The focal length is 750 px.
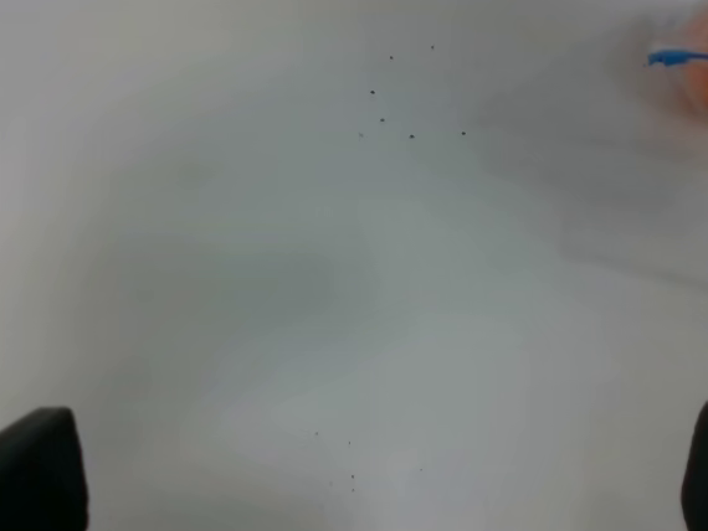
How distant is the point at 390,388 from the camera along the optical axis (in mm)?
388

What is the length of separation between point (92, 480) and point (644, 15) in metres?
0.471

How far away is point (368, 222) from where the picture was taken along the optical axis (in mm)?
446

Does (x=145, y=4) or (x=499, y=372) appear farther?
(x=145, y=4)

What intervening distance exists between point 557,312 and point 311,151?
0.588ft

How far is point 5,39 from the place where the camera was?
52.7 centimetres

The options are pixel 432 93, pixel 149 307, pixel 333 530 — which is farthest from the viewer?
pixel 432 93

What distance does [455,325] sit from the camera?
1.341 ft

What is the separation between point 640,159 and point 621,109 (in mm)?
42

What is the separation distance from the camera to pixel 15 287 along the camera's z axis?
1.378 ft

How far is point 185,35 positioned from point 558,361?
1.100ft

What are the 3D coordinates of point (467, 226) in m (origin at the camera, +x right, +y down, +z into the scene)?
(0.067, -0.023, 0.445)

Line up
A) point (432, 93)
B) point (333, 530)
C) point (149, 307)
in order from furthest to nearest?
point (432, 93) > point (149, 307) > point (333, 530)

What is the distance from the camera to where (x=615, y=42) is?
529mm

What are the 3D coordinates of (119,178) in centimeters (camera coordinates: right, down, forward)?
(-14.2, -5.3, 46.2)

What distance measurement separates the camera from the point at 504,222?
1.465ft

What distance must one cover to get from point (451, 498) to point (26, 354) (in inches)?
9.03

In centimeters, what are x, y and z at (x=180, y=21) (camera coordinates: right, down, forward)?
(-12.2, -17.2, 53.7)

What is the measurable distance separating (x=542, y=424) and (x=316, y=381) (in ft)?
0.380

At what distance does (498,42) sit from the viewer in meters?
0.529

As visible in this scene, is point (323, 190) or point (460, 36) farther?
point (460, 36)

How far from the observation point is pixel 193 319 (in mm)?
410

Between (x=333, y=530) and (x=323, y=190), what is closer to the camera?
(x=333, y=530)
